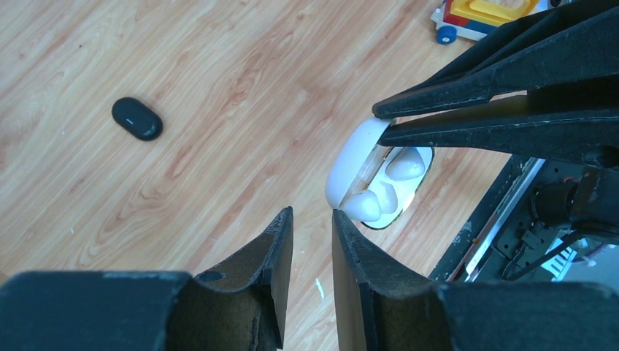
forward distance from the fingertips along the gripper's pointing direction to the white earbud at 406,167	0.02 m.
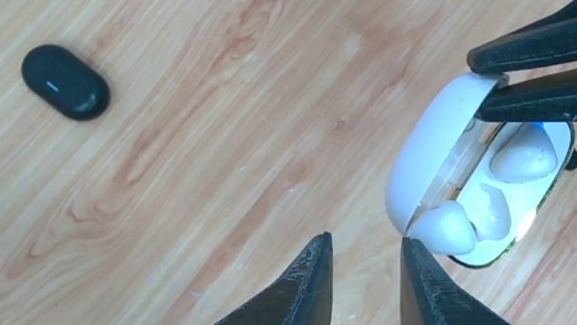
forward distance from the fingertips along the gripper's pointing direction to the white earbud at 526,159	0.02 m.
